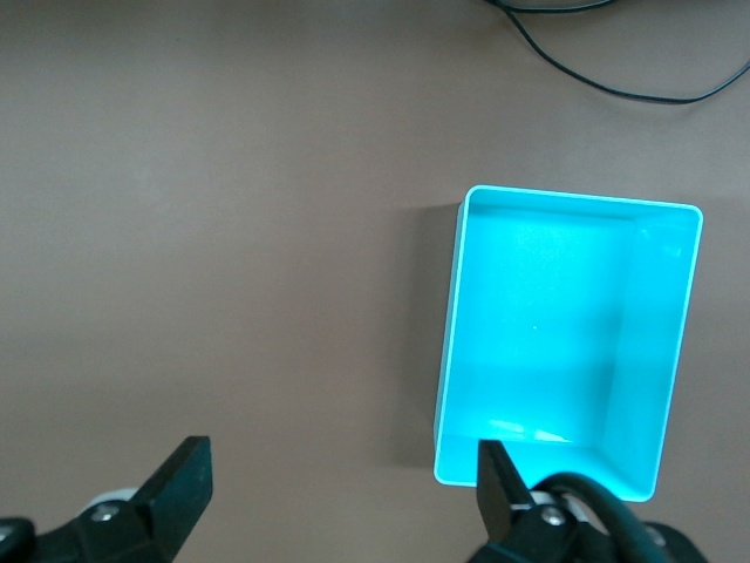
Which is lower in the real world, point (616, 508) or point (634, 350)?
point (634, 350)
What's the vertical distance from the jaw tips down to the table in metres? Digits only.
0.401
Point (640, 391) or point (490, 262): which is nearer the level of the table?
point (490, 262)
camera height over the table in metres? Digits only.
0.556
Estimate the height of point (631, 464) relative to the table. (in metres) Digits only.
0.070
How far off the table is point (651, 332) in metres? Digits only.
0.059
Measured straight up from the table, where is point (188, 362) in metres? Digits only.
0.000
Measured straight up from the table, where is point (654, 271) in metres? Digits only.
0.048
